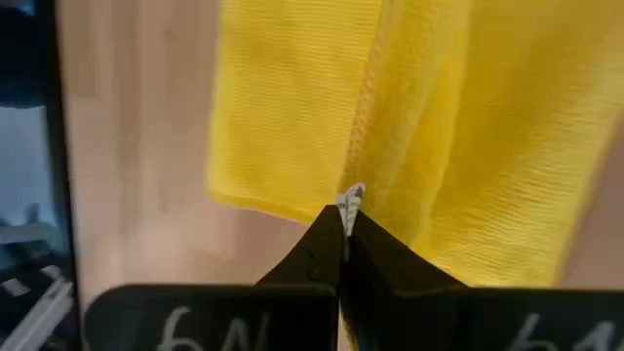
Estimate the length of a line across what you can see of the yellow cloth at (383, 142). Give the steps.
Actual size ≈ 17.9 cm
Edges: (212, 142), (606, 142)
Apparent size = 606 - 212 = 394 px
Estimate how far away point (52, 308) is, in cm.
31.2
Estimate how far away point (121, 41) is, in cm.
22.2
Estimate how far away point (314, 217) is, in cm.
17.0
